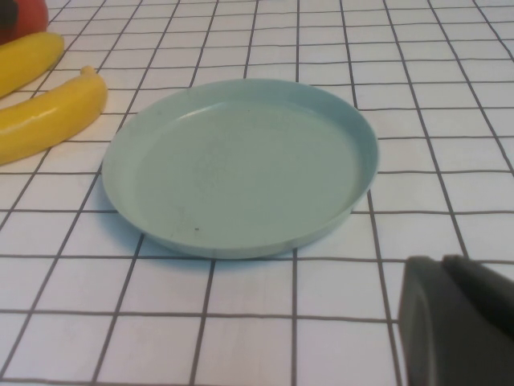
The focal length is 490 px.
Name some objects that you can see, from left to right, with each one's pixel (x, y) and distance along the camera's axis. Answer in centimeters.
1. yellow banana: [22, 59]; 47.6 cm
2. yellow banana: [29, 127]; 38.3 cm
3. light green plate: [249, 168]; 36.8 cm

